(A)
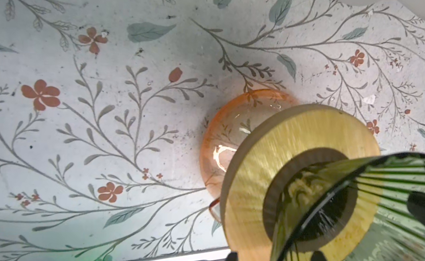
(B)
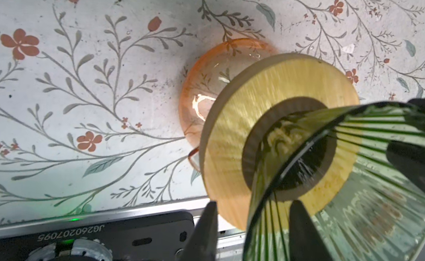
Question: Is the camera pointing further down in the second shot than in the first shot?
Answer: yes

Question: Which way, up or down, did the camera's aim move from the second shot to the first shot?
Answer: up

